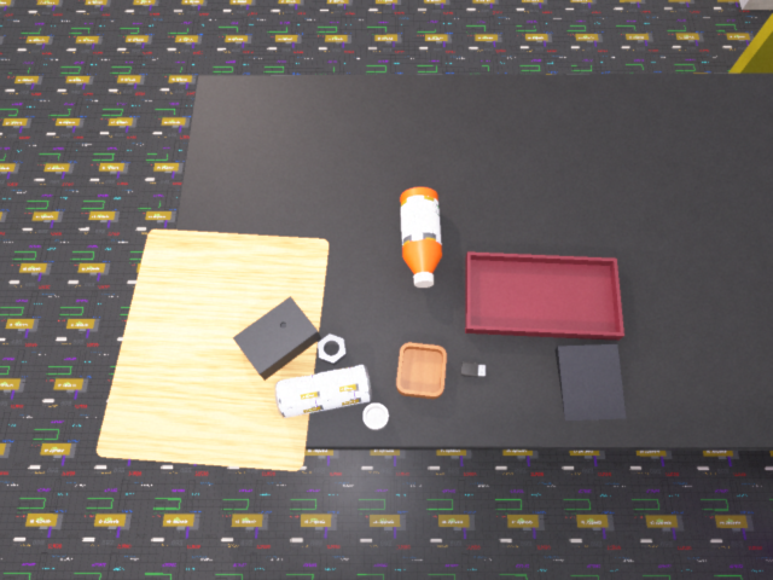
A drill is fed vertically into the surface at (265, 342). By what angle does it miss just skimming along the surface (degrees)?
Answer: ~90 degrees.
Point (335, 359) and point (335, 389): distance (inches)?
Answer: ~2.4 inches.
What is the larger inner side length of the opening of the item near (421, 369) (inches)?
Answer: ~2.6 inches.
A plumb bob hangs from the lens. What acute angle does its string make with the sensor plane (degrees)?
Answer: ~69 degrees.
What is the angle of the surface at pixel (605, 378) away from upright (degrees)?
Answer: ~81 degrees.
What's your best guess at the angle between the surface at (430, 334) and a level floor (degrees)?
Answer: ~0 degrees.
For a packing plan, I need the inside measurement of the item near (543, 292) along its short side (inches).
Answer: ~4.6 inches.
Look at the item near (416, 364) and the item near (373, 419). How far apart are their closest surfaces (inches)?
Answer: ~1.3 inches.
